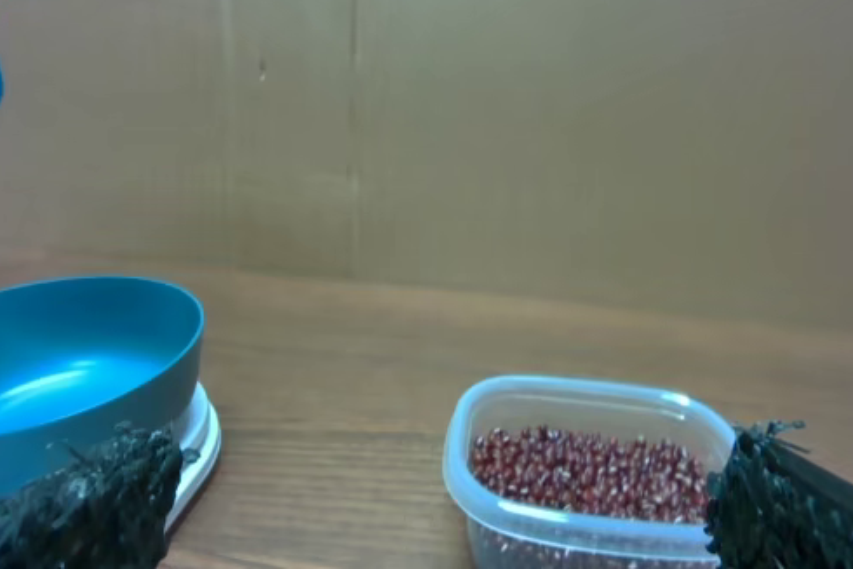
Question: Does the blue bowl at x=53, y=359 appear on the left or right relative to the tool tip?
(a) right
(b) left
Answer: b

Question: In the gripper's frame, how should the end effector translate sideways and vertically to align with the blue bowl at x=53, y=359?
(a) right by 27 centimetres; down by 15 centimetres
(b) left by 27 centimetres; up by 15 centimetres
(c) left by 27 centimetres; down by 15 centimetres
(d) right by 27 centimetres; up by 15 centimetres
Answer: c

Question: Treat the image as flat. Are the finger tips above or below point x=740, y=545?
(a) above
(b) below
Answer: a

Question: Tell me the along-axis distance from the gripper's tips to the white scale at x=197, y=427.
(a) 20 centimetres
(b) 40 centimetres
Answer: a

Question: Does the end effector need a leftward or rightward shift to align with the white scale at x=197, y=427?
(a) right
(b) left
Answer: b

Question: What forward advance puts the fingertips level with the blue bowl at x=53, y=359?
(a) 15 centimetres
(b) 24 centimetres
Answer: b

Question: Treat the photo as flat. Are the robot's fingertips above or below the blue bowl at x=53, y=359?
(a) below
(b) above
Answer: a

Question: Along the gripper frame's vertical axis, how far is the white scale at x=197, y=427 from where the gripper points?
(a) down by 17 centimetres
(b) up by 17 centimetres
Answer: a

